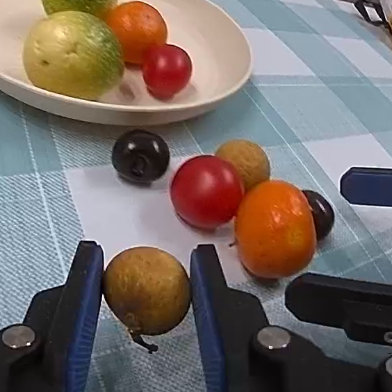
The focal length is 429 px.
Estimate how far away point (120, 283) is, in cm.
11.7
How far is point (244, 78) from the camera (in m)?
0.300
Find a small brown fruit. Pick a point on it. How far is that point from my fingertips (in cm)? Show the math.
Where the fingertips would meet: at (145, 257), depth ≈ 13.1 cm
Small brown fruit: at (146, 290), depth ≈ 11.6 cm
Ahead = object depth - fingertip depth = 11.6 - 13.1 = -1.5 cm
Right of the fingertips ≈ 0.0 cm
Down from the fingertips ≈ 0.6 cm
Straight-line distance = √(ahead² + right² + down²) = √((-1.5)² + 0.0² + 0.6²) = 1.6 cm
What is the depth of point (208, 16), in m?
0.392
